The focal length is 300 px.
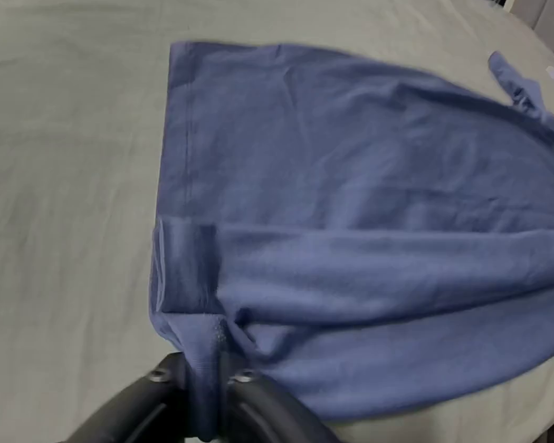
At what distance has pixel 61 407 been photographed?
0.104 meters

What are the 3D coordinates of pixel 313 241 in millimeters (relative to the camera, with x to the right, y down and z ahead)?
(20, 11, 165)

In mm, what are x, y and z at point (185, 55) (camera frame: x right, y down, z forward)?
(-73, -148, 231)

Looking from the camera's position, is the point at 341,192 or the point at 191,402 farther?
the point at 341,192

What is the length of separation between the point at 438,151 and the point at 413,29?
272 mm

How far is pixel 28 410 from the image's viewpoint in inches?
3.83

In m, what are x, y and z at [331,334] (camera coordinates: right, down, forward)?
(0.032, 0.061, 0.157)

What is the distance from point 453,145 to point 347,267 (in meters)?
0.171

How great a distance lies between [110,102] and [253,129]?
11.5 cm

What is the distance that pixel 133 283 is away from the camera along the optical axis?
0.142m

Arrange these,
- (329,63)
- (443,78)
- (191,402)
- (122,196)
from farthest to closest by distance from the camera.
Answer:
(443,78), (329,63), (122,196), (191,402)

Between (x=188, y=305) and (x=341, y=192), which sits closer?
(x=188, y=305)

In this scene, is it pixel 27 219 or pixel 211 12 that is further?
pixel 211 12

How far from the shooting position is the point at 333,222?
0.584 ft

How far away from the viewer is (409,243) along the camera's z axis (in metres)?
0.180

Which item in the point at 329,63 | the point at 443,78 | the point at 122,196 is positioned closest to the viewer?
the point at 122,196

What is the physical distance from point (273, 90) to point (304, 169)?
0.249 ft

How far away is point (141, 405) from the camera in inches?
2.55

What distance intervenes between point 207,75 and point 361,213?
157mm

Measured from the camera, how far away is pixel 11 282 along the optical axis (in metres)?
0.124

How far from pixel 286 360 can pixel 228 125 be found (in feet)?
0.497

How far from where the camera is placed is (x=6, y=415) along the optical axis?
0.091 metres

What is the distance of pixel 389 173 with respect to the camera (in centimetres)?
20.4
